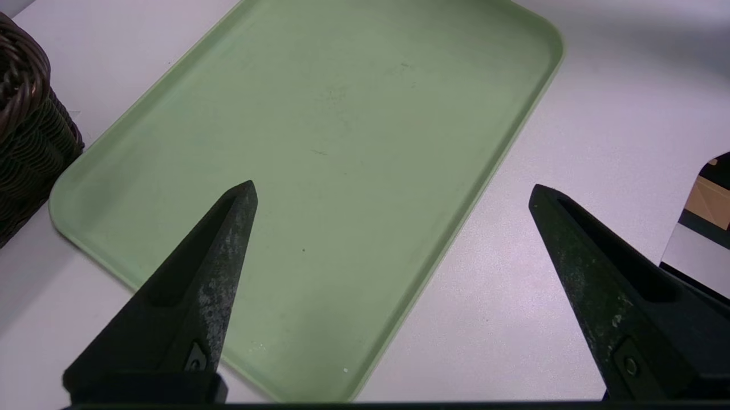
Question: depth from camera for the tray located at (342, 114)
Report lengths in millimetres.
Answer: 306mm.

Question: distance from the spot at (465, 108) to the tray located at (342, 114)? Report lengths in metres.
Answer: 0.104m.

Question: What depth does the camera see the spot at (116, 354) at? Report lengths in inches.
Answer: 2.5in.

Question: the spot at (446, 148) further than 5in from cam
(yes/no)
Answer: Yes.

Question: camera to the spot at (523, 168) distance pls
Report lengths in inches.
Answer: 11.7in.

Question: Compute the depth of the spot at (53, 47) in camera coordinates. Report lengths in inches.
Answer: 12.8in.

